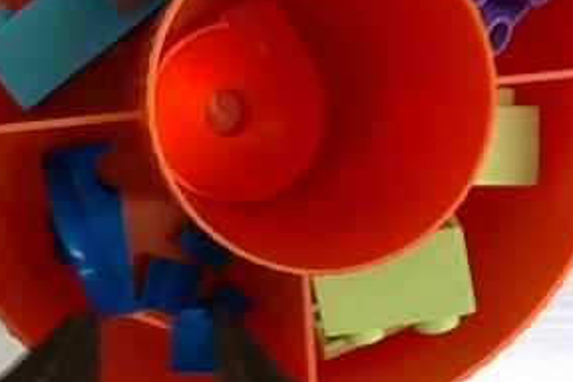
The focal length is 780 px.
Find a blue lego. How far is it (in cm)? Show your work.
Position in the image: (86, 207)
Edge pixels: (74, 145), (101, 312)
Size in the image = sqrt((101 - 74)^2 + (312 - 145)^2) = 169 px
Actual size ≈ 4.4 cm
Depth = focal length * actual size / size in the image = 780 * 4.4 / 169 = 20.3 cm
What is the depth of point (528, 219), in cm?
18.7
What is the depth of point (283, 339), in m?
0.186
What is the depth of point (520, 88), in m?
0.190
